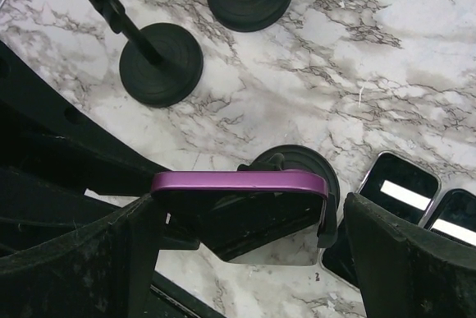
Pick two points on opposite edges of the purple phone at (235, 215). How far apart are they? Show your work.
Actual size ~ 7.2 cm
Opposite edges: (172, 216), (324, 214)
Apparent size = sqrt((324 - 172)**2 + (216 - 214)**2) = 152 px
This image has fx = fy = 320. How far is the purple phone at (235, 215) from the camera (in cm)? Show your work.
Depth = focal length * actual size / apparent size = 320 * 7.2 / 152 = 15.2 cm
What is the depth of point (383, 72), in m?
0.380
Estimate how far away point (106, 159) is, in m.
0.152
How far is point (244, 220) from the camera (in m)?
0.153
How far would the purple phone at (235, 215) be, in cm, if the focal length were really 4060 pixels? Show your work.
Depth = focal length * actual size / apparent size = 4060 * 7.2 / 152 = 192.3 cm
